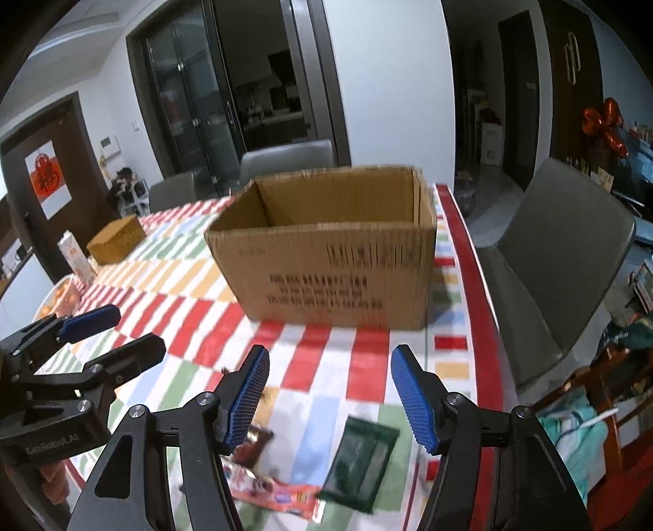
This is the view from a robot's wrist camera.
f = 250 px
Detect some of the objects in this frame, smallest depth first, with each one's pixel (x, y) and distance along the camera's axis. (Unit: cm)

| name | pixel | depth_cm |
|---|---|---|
| dark green packet | [356, 473] | 17.5 |
| cardboard box | [350, 247] | 21.3 |
| gray chair | [320, 154] | 74.0 |
| gray chair | [178, 190] | 85.8 |

